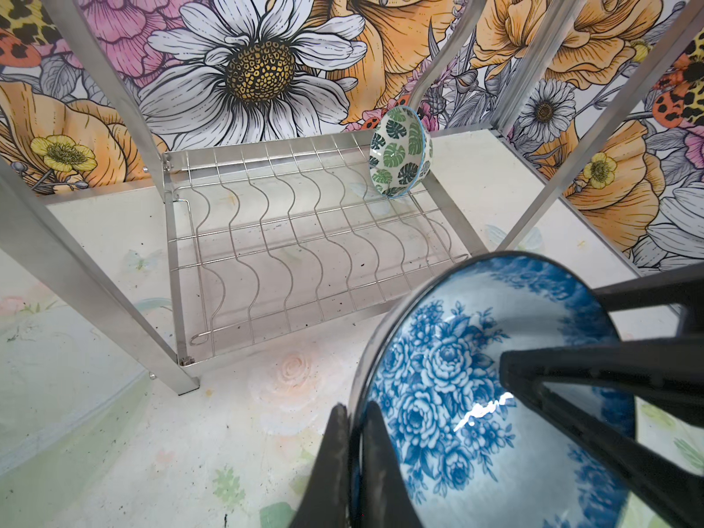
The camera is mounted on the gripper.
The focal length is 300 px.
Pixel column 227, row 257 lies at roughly 0.400 meters from the camera.
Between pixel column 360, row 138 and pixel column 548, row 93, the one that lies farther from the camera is pixel column 548, row 93.
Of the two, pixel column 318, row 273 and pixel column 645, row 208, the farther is pixel column 645, row 208.
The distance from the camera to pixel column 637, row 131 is 0.509 meters.
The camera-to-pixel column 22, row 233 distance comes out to 0.125 meters.
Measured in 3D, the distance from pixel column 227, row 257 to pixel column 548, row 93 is 0.714 meters.
